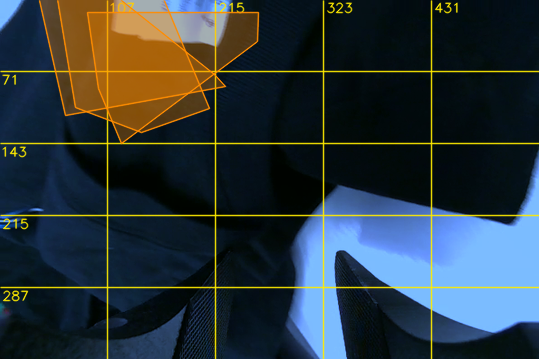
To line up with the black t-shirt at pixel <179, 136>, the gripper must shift left.
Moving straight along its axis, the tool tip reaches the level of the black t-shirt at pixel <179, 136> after 13 mm.
